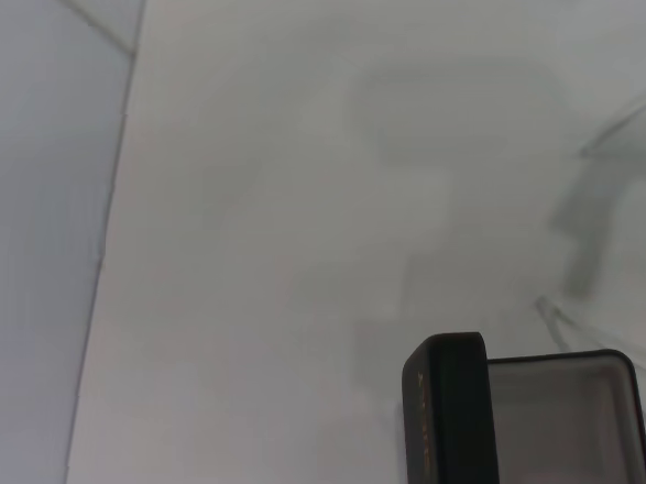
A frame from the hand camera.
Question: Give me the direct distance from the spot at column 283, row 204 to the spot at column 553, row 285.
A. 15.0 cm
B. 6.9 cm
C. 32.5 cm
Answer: A.

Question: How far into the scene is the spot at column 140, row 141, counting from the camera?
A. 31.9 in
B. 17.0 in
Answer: B.

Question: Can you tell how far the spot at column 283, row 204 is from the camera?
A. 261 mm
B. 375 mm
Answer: B.

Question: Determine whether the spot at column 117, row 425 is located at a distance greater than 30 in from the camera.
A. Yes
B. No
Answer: B.

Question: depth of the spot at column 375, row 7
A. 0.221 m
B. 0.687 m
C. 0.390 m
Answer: C.

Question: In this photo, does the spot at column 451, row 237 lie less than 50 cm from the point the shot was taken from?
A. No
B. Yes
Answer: B.

